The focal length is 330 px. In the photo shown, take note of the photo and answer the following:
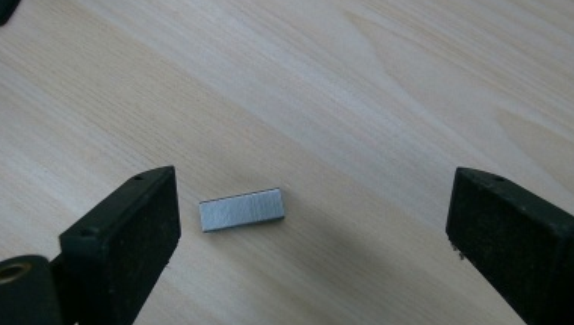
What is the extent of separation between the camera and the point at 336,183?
5.73 inches

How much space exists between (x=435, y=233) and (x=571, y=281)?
81mm

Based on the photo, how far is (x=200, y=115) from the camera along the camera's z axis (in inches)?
5.94

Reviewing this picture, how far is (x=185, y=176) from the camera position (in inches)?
5.75

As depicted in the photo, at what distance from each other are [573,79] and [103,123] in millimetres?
221

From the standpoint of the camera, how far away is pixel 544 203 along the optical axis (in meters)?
0.073

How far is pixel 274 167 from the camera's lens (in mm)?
147

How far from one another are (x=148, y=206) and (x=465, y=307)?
0.435ft

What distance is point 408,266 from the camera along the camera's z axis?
0.457ft

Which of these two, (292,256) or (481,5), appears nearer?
(292,256)

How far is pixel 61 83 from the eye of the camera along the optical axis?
0.153 meters

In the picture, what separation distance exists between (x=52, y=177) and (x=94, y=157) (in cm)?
2.0

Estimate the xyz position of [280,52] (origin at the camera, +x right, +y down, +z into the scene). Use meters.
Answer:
(-0.003, -0.053, 0.157)

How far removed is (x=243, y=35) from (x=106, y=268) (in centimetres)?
12.7

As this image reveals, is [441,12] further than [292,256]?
Yes

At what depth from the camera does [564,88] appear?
6.07 inches

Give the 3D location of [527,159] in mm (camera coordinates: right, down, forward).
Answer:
(109, -1, 148)

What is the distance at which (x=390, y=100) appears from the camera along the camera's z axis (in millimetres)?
153

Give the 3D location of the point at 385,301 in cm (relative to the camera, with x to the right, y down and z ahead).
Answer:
(4.1, 5.8, 13.7)

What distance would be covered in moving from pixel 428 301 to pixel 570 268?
0.085m
